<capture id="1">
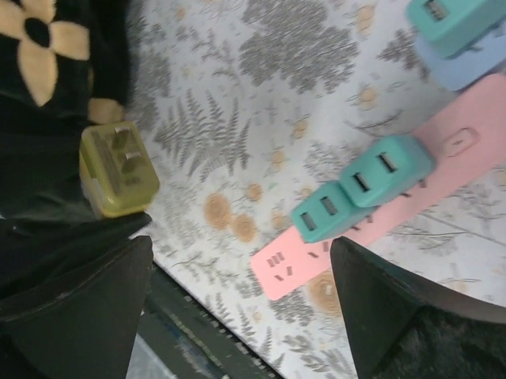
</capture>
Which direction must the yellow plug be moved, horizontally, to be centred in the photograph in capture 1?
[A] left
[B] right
B
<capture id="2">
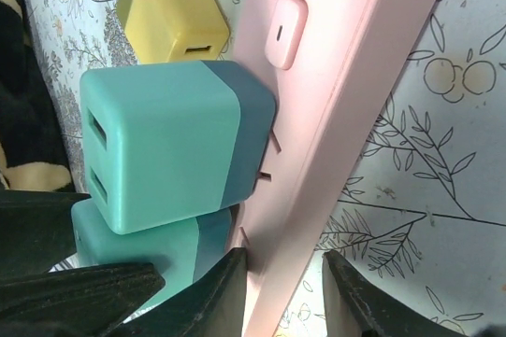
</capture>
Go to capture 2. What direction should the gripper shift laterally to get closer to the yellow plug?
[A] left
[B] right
A
